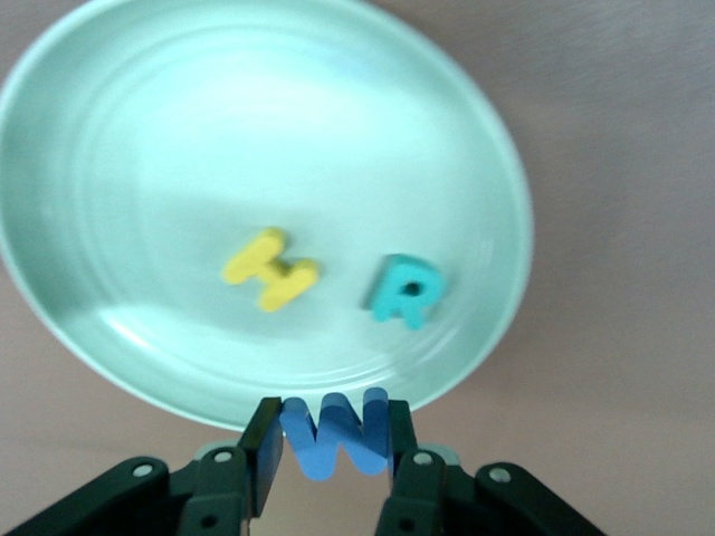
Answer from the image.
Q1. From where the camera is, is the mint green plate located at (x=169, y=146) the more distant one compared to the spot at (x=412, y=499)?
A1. Yes.

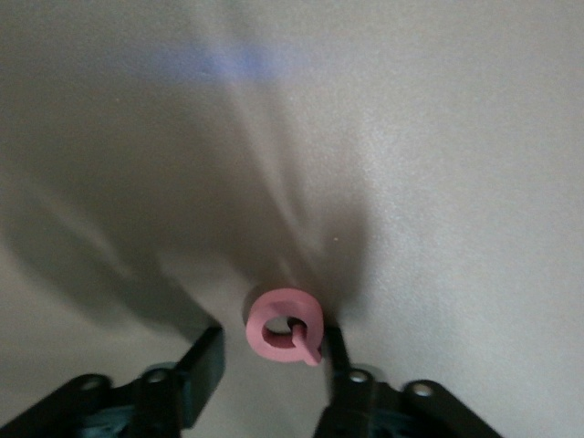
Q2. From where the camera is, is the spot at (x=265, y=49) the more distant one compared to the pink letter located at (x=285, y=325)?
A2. No.

